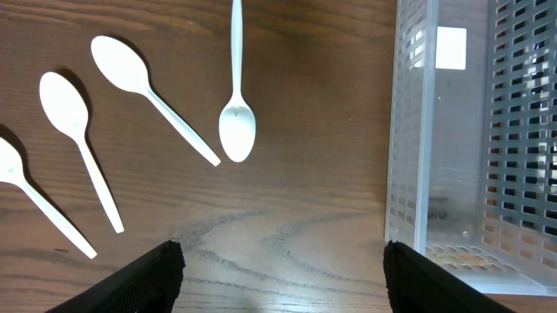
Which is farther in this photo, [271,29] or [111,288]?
[271,29]

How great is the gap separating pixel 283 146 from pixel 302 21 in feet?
0.44

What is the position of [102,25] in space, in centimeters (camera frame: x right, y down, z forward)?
(-18.2, -13.5, 28.6)

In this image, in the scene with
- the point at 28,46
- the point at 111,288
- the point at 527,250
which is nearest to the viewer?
the point at 111,288

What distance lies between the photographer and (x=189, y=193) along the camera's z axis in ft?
0.96

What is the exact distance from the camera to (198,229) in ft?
0.96

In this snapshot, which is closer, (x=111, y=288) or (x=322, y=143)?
(x=111, y=288)

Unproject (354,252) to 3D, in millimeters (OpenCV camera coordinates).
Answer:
(79, 102, 302)

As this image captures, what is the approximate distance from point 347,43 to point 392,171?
5.64 inches

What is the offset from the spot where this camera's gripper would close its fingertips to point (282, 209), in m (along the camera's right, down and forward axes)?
(0.003, 0.021, 0.202)

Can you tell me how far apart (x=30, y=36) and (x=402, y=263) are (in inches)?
15.03

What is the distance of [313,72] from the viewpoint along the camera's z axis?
29.8 centimetres

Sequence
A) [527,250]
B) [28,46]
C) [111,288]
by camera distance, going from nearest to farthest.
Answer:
[111,288] → [527,250] → [28,46]

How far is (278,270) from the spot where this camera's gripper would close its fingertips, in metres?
0.22

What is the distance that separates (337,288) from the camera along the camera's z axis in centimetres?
30.2

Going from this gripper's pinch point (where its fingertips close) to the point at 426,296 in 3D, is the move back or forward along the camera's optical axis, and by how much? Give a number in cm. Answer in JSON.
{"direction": "back", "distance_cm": 2.5}

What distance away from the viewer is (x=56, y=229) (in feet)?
0.94

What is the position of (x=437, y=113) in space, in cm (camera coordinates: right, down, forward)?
(17.0, -4.8, 30.4)

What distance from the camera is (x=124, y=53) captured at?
11.10 inches

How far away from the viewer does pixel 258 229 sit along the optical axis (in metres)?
0.30

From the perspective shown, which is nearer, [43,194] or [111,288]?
[111,288]

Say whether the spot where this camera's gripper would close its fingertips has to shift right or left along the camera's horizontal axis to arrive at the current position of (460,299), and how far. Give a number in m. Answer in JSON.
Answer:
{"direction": "right", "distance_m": 0.039}

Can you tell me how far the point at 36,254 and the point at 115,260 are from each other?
0.08 m

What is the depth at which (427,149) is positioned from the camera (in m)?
0.22

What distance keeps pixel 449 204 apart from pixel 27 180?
0.44 meters

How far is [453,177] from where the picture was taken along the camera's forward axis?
0.31 m

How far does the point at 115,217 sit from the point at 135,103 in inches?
4.68
